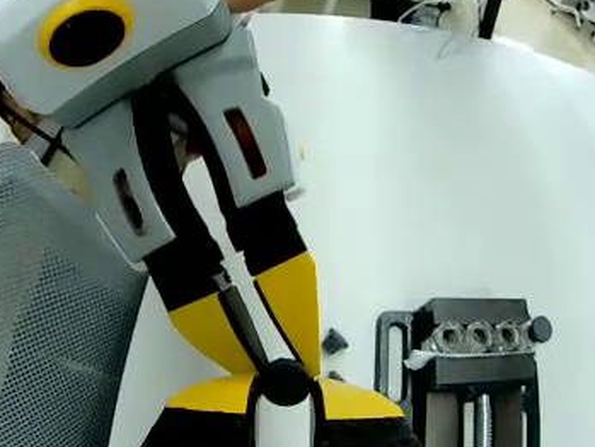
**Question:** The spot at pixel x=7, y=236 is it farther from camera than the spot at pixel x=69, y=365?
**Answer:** No

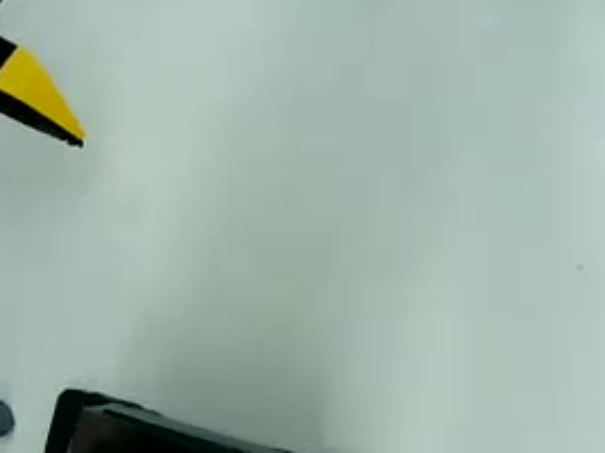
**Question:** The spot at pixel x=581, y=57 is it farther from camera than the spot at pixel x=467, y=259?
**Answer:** Yes

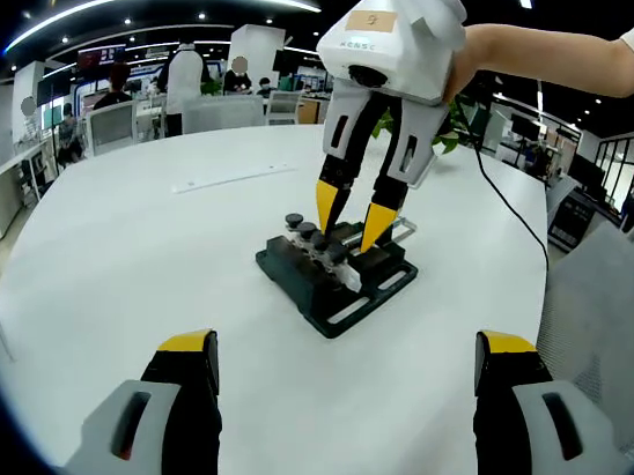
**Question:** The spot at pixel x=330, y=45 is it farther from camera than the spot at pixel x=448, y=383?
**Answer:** No

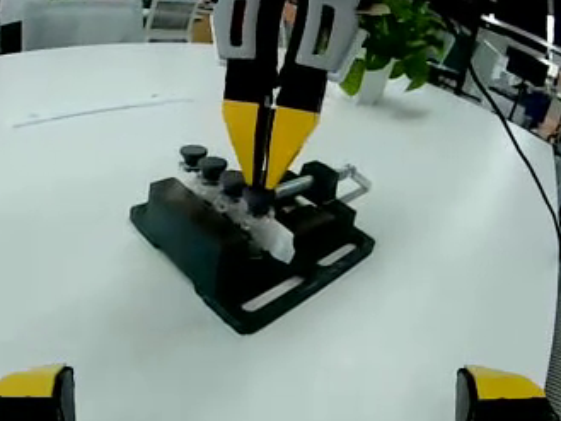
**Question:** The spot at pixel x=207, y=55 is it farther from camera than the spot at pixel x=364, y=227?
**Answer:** Yes

